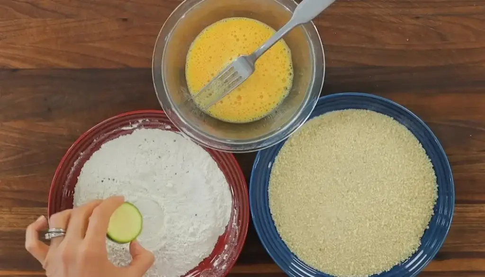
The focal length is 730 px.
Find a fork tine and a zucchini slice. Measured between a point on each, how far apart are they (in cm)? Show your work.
Fork tine: pixel (226, 91), depth: about 71.3 cm
Zucchini slice: pixel (125, 224), depth: about 71.8 cm
Difference in the image plane: about 16.4 cm
Depth difference = 71.8 - 71.3 = 0.5 cm
Distance = sqrt(difference in the image plane^2 + depth difference^2) = sqrt(16.4^2 + 0.5^2) = 16.4 cm
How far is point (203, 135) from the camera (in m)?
0.729
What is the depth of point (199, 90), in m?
0.739
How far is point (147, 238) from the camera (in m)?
0.750
